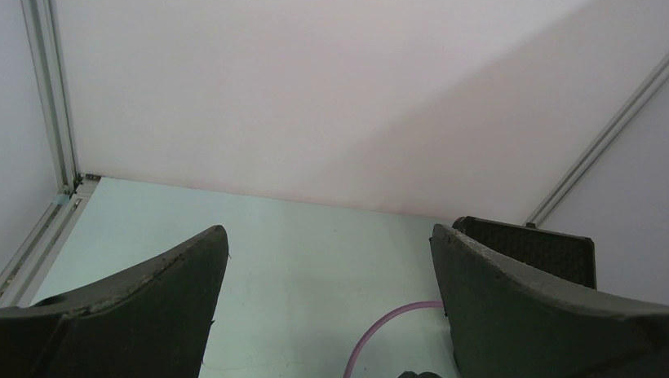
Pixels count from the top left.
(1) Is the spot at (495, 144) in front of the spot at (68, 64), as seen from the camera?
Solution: No
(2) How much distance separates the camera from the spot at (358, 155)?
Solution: Roughly 803 mm
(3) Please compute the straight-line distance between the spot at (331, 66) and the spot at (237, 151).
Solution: Roughly 265 mm
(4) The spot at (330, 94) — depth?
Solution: Roughly 700 mm
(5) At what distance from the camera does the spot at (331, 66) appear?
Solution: Roughly 665 mm
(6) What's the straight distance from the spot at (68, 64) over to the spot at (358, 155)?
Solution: Roughly 567 mm
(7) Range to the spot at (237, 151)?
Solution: Roughly 743 mm
